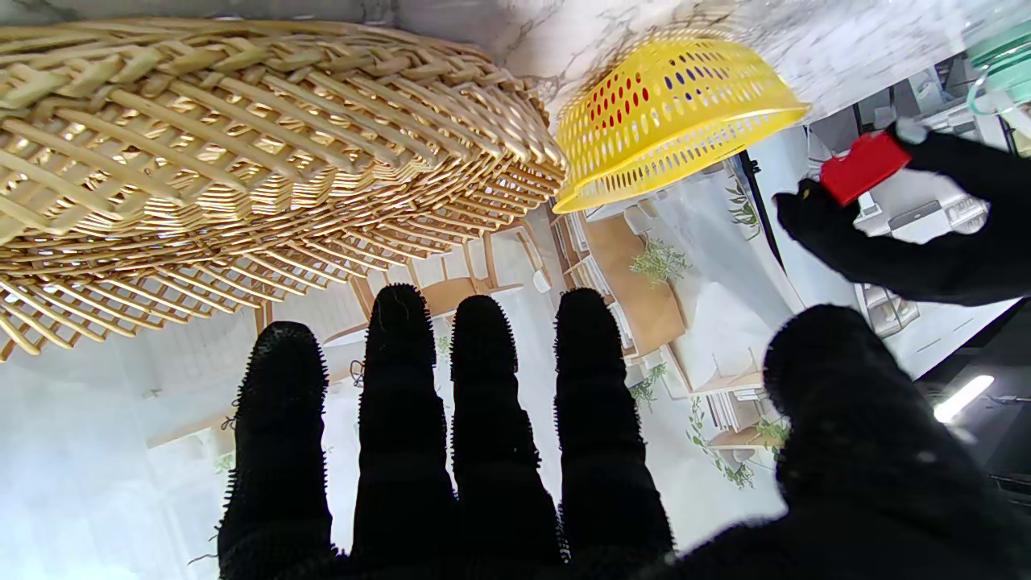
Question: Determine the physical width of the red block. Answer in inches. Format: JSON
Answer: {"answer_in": 0.9}

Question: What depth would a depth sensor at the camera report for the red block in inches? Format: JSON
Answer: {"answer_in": 9.1}

